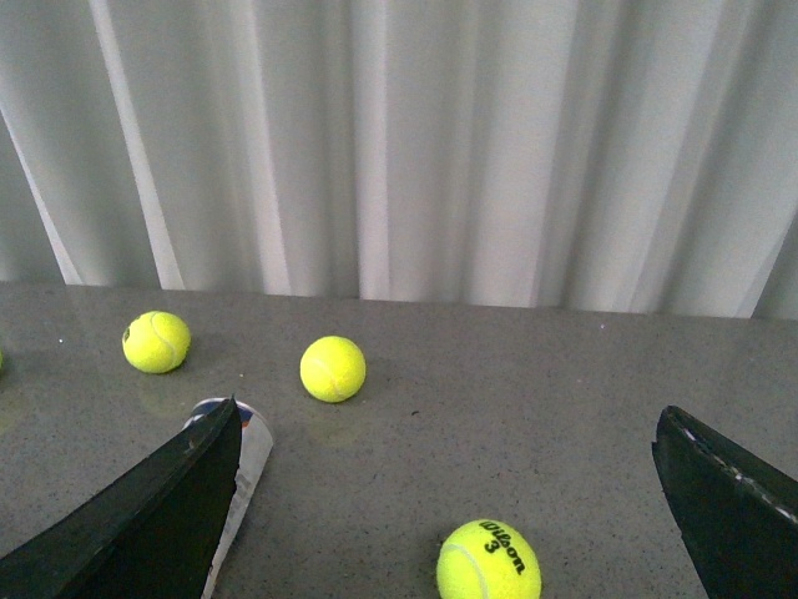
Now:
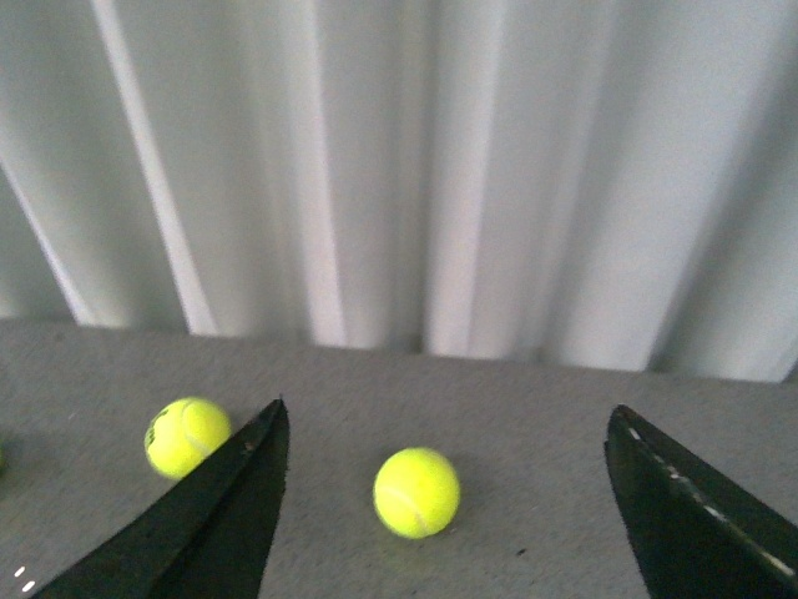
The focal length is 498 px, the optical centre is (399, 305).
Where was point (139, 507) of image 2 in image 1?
[115, 393]
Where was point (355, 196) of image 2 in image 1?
[293, 160]
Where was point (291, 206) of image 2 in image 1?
[244, 173]
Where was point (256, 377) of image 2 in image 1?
[215, 314]
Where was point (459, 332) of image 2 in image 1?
[382, 276]
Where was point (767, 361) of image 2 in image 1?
[627, 295]
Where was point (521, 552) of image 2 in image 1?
[414, 413]
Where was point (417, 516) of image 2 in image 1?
[331, 380]
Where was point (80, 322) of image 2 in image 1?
[67, 281]
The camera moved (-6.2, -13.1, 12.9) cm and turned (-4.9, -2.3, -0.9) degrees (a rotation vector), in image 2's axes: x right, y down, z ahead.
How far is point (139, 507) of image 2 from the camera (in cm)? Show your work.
Match in image 1: (115, 393)
Lens distortion: small
Corrected for the turn = (115, 393) rotated by (4.9, 2.3, 0.9) degrees = (143, 344)
Parallax in y = 344 - 507 = -163 px
Pixels from centre = 344 - 305 = 39 px
Depth = (focal length · move down - pixels from centre · move ahead) / parallax = (498 · (-13.1) - 39 · 12.9) / (-163) = (-6523.8 - 503.1) / (-163) = -7026.9 / (-163) = 43.1 cm
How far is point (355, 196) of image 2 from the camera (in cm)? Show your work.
Match in image 1: (293, 160)
Lens distortion: small
Corrected for the turn = (293, 160) rotated by (4.9, 2.3, 0.9) degrees = (314, 112)
Parallax in y = 112 - 196 = -84 px
Pixels from centre = 112 - 305 = -193 px
Depth = (focal length · move down - pixels from centre · move ahead) / parallax = (498 · (-13.1) - (-193) · 12.9) / (-84) = (-6523.8 - (-2489.7)) / (-84) = -4034.1 / (-84) = 48.0 cm
